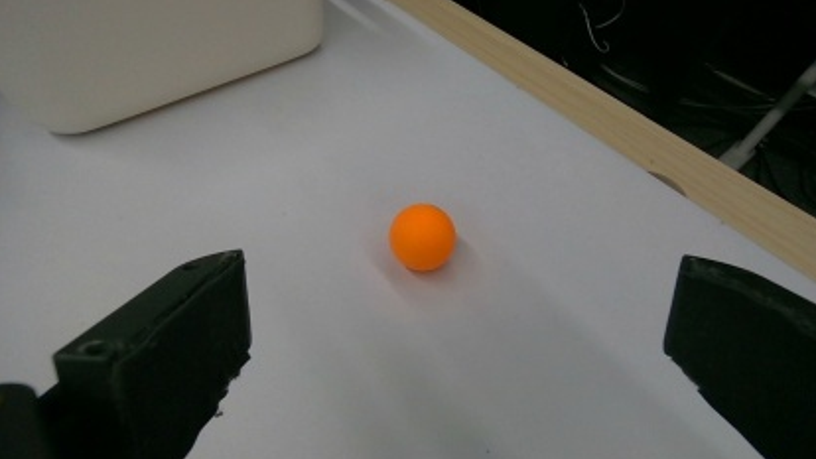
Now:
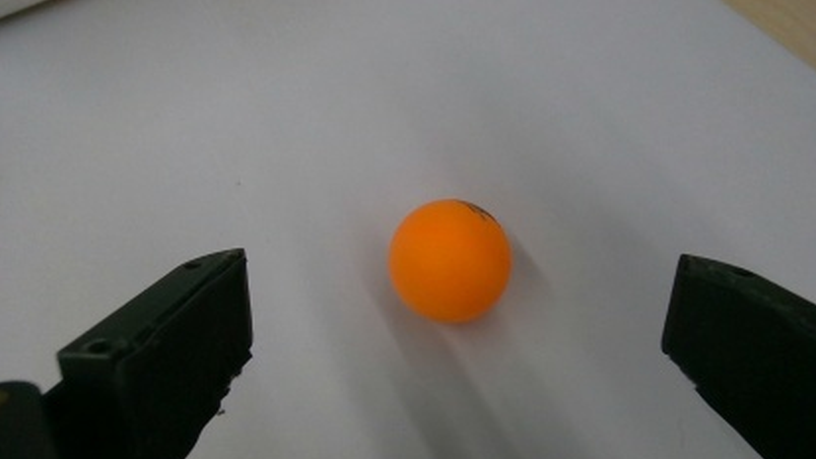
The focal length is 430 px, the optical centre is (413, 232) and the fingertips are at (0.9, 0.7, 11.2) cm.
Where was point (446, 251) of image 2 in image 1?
[424, 226]
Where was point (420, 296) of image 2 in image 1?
[409, 255]
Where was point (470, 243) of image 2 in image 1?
[435, 224]
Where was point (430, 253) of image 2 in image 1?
[415, 228]
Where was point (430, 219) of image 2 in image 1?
[413, 213]
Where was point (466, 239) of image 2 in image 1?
[433, 222]
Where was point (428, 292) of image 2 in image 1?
[414, 249]
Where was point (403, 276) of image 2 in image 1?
[398, 245]
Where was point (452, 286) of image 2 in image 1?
[428, 244]
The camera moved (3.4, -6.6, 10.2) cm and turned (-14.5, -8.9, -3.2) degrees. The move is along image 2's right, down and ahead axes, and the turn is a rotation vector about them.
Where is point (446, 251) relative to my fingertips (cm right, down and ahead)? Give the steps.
Same point in image 1: (424, 226)
Lens distortion: small
Corrected for the turn = (424, 226) rotated by (14.5, 8.9, 3.2) degrees = (497, 116)
Shift in y = 116 − 251 = -135 px
Pixels from centre = 116 − 232 = -116 px
Depth = (focal length × move down − pixels from centre × move ahead) / shift = (430 × (-6.6) − (-116) × 10.2) / (-135) = (-2838 − (-1183.2)) / (-135) = -1654.8 / (-135) = 12.3 cm
Right of the camera = (x − centre x) × depth / focal length = (446 − 413) × 12.3 / 430 = 0.9 cm
Down from the camera = (y − centre y) × depth / focal length = (251 − 232) × 12.3 / 430 = 0.5 cm
From the fingertips = (right, down, depth) − fingertips = (0.9, 0.5, 12.3) − (0.9, 0.7, 11.2) = (0.0, -0.2, 1.1) cm
Would closing now pinch that exact spot? maybe
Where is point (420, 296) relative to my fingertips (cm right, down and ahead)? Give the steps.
Same point in image 1: (409, 255)
Lens distortion: small
Corrected for the turn = (409, 255) rotated by (14.5, 8.9, 3.2) degrees = (479, 146)
Shift in y = 146 − 296 = -150 px
Pixels from centre = 146 − 232 = -86 px
Depth = (focal length × move down − pixels from centre × move ahead) / shift = (430 × (-6.6) − (-86) × 10.2) / (-150) = (-2838 − (-877.2)) / (-150) = -1960.8 / (-150) = 13.1 cm
Right of the camera = (x − centre x) × depth / focal length = (420 − 413) × 13.1 / 430 = 0.2 cm
Down from the camera = (y − centre y) × depth / focal length = (296 − 232) × 13.1 / 430 = 1.9 cm
From the fingertips = (right, down, depth) − fingertips = (0.2, 1.9, 13.1) − (0.9, 0.7, 11.2) = (-0.7, 1.2, 1.9) cm
Would closing now pinch that exact spot? no
